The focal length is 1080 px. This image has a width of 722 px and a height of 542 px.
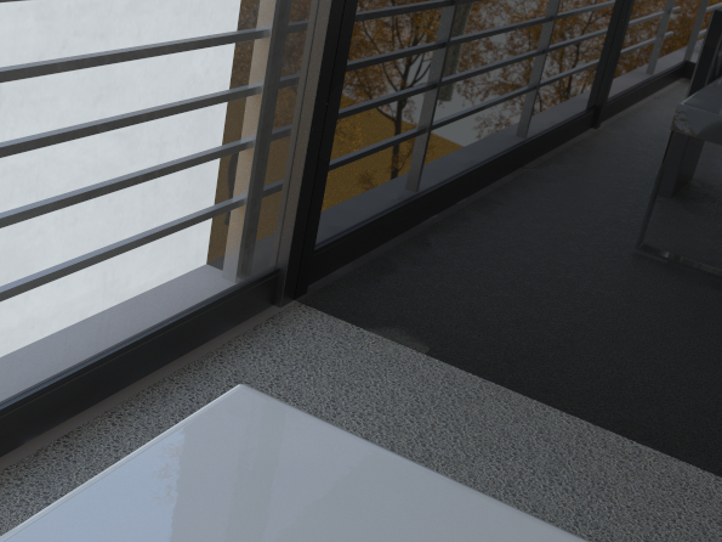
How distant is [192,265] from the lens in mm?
3922

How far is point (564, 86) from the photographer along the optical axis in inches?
87.8

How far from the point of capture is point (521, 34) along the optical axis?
224cm

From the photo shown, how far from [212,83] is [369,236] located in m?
1.51

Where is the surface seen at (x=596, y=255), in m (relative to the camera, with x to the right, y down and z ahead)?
(0.50, -0.03, 2.30)

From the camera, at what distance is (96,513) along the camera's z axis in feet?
3.44

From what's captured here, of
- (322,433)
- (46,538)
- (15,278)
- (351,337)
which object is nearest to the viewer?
(46,538)

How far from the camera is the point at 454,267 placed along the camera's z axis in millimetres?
2471

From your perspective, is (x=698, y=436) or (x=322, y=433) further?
(x=698, y=436)

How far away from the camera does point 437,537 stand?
3.63 ft

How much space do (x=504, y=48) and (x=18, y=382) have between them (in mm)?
3256

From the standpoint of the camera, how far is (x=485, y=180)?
93.4 inches

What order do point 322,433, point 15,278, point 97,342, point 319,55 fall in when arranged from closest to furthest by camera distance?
1. point 322,433
2. point 319,55
3. point 15,278
4. point 97,342

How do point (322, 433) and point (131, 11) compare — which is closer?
point (322, 433)

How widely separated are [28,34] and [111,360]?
1464 mm

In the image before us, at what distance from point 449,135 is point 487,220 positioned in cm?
21

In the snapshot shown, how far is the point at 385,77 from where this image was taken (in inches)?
95.3

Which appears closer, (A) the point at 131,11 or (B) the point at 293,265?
(B) the point at 293,265

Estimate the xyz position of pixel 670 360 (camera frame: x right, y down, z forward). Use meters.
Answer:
(0.66, 0.19, 2.28)

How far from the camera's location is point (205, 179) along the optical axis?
12.6 ft

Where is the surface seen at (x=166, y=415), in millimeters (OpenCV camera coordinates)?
(-385, 286, 2142)

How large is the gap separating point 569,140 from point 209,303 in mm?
859

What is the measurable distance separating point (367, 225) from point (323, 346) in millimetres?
305
